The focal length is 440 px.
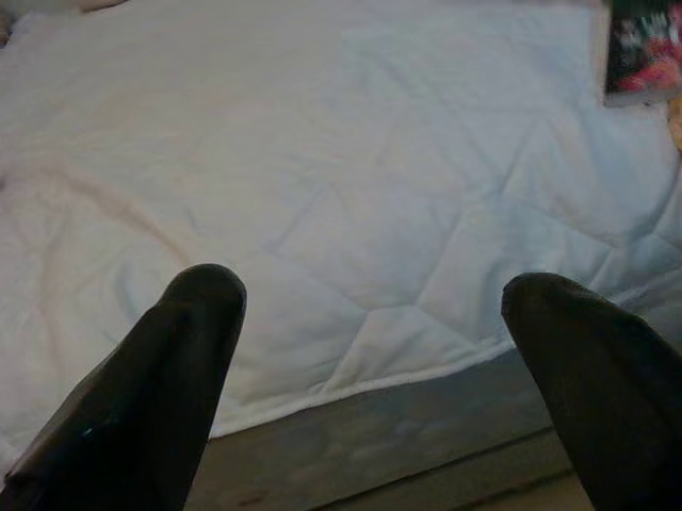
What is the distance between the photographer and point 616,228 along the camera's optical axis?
0.315 meters

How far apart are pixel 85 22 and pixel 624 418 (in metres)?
1.204

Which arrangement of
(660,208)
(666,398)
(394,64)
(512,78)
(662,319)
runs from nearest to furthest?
(666,398) → (660,208) → (662,319) → (512,78) → (394,64)

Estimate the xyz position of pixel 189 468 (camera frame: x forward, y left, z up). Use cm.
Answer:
(7.7, 2.8, -3.8)

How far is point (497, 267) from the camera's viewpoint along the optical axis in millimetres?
318

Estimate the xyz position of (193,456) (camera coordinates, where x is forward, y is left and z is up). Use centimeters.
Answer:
(7.9, 2.7, -3.6)

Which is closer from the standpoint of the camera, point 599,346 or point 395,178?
point 599,346

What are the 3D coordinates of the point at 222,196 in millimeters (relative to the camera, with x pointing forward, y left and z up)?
(407, 115, 57)

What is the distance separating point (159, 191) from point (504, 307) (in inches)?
16.10

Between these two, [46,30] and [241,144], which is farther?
[46,30]

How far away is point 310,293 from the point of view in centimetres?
32.9

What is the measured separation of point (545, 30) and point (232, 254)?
0.382m

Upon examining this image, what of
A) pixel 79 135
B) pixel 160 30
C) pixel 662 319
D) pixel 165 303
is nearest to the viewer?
pixel 165 303

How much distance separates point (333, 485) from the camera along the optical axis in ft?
1.480

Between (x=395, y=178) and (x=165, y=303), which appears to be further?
(x=395, y=178)

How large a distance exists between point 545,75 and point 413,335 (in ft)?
0.897

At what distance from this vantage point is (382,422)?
36.8cm

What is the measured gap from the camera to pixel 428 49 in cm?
48.1

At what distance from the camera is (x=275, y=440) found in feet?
1.169

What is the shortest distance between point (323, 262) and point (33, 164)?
1.487 feet

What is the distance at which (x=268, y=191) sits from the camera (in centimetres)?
39.7

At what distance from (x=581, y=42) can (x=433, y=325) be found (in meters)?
0.315

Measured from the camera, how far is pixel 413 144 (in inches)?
15.21
